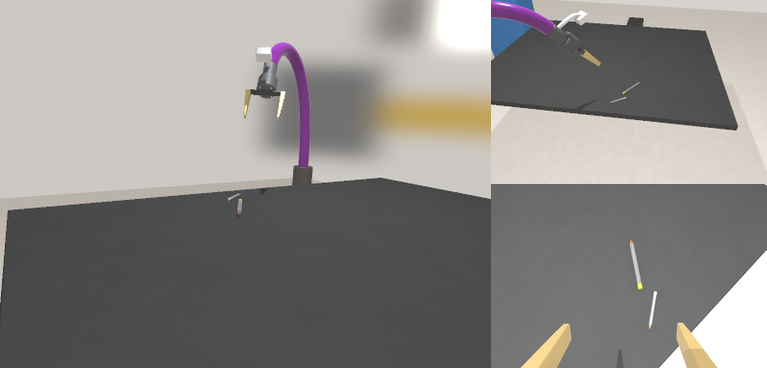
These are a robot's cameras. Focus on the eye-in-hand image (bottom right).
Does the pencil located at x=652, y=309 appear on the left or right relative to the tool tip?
right

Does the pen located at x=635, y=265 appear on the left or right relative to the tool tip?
right

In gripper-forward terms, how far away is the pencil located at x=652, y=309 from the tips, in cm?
about 22 centimetres

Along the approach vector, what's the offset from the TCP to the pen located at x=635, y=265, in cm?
about 29 centimetres

